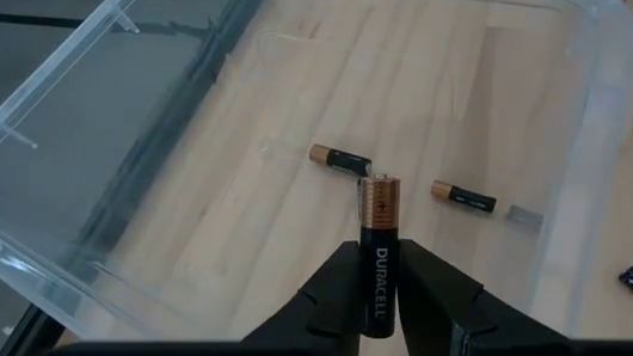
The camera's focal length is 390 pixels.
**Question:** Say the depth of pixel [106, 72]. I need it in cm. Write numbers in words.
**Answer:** twenty-four centimetres

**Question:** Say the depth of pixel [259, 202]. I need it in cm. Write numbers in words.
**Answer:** thirty-one centimetres

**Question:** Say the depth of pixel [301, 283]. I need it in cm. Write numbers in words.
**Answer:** twenty-seven centimetres

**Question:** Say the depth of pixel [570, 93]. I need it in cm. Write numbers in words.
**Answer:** twenty-eight centimetres

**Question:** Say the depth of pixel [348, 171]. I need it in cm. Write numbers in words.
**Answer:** thirty centimetres

